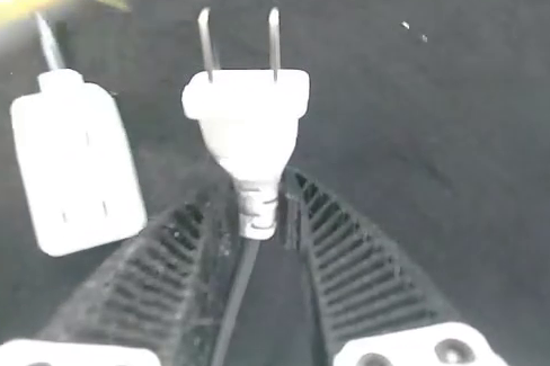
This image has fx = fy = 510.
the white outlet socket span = 5.9cm
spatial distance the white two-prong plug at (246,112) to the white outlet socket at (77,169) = 8.0cm
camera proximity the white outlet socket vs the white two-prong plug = The white two-prong plug
